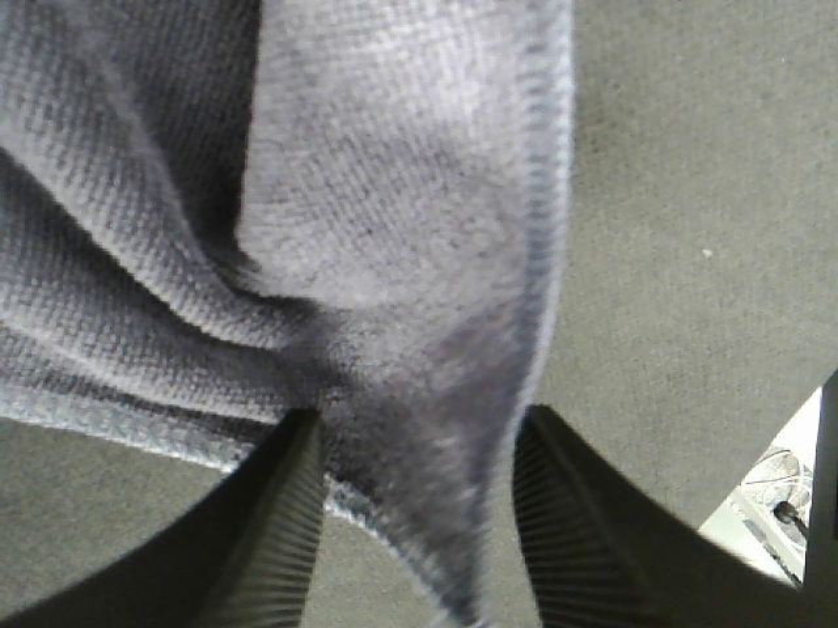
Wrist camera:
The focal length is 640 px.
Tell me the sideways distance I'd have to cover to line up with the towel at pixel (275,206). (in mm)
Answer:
22 mm left.
